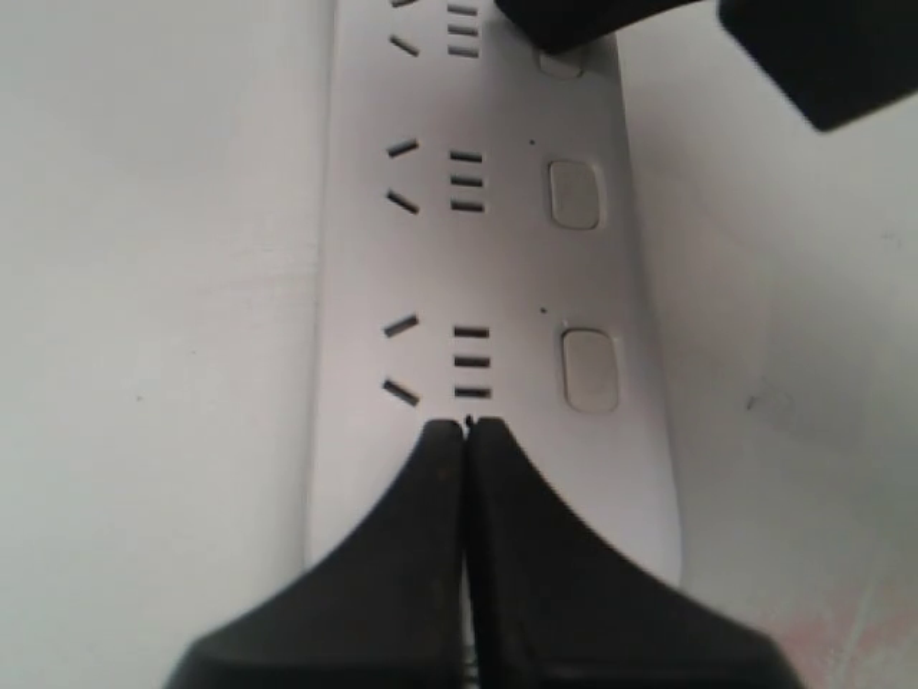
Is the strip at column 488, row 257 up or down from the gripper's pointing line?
You'd move up.
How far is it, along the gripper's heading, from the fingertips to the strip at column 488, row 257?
44 mm or so.
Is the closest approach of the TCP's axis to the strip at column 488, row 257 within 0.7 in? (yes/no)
No
